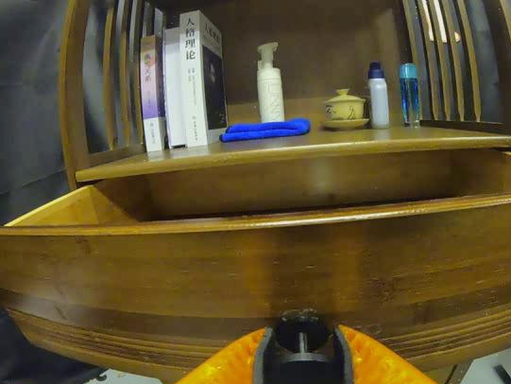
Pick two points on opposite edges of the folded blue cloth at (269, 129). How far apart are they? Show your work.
Physical size ≈ 14.6 cm
Endpoints: (221, 134), (310, 125)
Size in pixels = √((310 - 221)² + (134 - 125)²) = 89 px
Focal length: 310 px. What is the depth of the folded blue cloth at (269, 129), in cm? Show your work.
Depth = focal length · physical size / size in pixels = 310 · 14.6 / 89 = 50.9 cm
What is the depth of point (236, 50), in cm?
56.8
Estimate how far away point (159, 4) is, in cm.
46.6
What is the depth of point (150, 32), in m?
0.449
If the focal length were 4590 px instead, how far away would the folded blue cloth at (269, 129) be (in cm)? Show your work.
Depth = focal length · physical size / size in pixels = 4590 · 14.6 / 89 = 753.0 cm
